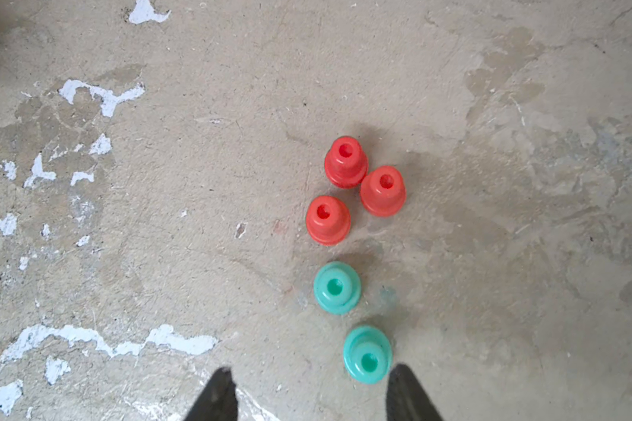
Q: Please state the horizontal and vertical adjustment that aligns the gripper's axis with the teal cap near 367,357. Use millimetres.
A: right by 28 and down by 77
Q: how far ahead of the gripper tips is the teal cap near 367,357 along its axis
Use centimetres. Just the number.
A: 7.2
